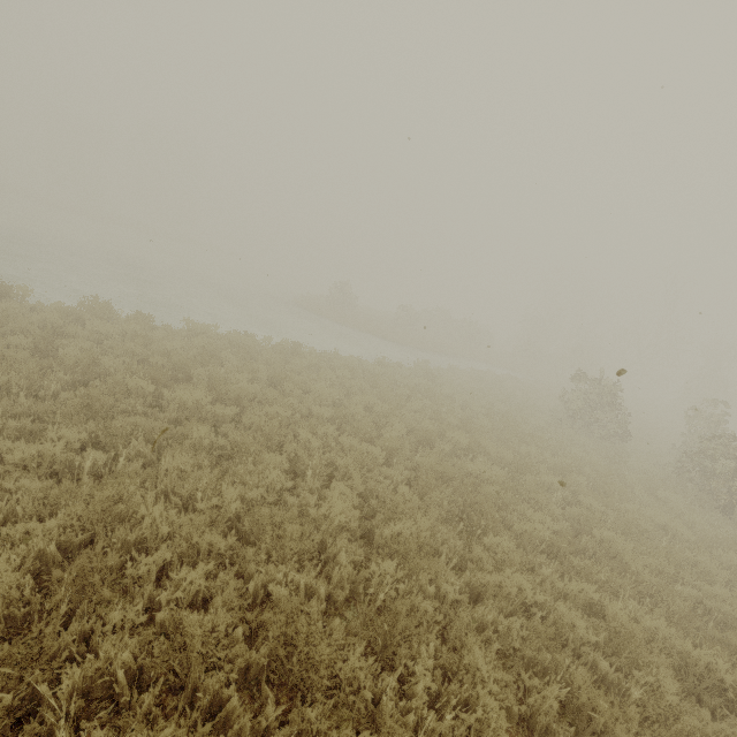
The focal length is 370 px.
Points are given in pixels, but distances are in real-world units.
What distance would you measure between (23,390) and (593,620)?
9.37m

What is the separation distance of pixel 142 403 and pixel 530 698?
7.40 m

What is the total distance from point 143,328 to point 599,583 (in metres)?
12.4

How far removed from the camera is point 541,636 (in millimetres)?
4590

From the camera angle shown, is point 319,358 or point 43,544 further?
point 319,358

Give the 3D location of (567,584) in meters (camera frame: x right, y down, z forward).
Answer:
(3.06, 3.32, 5.67)

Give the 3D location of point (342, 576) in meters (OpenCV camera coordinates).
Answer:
(-0.32, 2.57, 4.56)

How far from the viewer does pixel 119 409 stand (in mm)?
6242

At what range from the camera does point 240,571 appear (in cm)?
444

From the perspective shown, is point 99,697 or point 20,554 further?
point 20,554

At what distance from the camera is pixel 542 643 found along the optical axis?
444 cm

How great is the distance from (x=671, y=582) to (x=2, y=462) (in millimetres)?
11049

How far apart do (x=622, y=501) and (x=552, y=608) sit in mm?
6125

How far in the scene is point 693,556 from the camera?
25.4 ft

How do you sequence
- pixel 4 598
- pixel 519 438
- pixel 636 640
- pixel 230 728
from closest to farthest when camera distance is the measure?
pixel 230 728 → pixel 4 598 → pixel 636 640 → pixel 519 438

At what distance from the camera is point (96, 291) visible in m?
15.3

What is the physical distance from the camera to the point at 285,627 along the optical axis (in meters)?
3.52

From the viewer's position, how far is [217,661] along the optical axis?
10.9 feet

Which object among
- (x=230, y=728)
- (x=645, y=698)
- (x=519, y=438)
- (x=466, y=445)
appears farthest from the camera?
(x=519, y=438)

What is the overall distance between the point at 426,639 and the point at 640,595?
4449 mm

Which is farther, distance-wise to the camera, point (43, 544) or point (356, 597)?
point (356, 597)

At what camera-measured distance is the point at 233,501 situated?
200 inches
